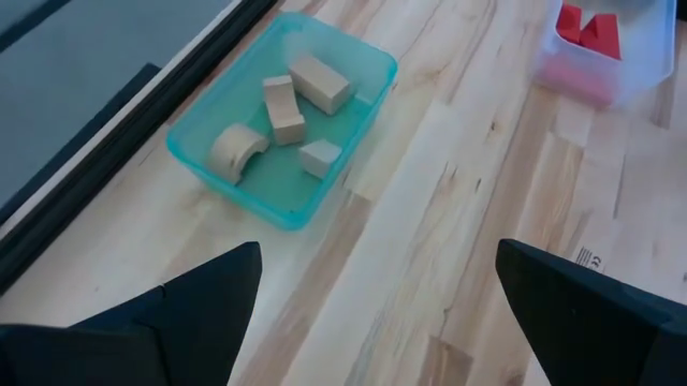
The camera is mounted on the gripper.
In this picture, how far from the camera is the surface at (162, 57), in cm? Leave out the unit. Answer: 142.7
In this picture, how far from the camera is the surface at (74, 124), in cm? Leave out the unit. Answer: 127.3
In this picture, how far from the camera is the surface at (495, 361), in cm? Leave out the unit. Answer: 29.0
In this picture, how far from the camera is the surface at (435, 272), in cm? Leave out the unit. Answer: 31.5
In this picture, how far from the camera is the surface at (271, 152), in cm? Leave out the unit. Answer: 34.7
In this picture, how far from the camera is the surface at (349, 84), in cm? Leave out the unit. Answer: 36.1
